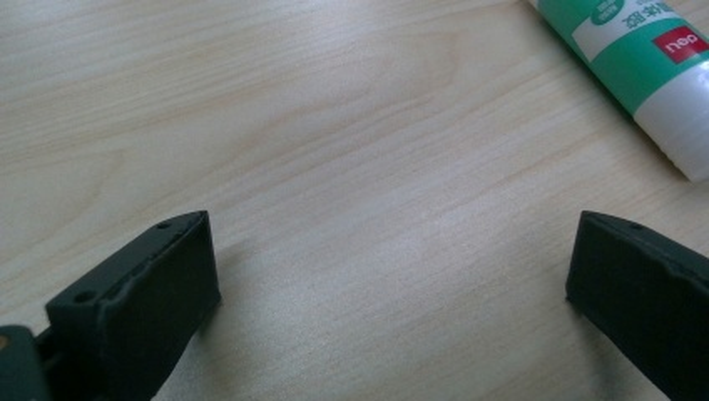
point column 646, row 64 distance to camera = 11 cm
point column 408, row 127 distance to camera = 12 cm
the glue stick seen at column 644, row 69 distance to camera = 11 cm
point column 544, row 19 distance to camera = 15 cm
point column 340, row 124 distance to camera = 12 cm
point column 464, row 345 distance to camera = 9 cm
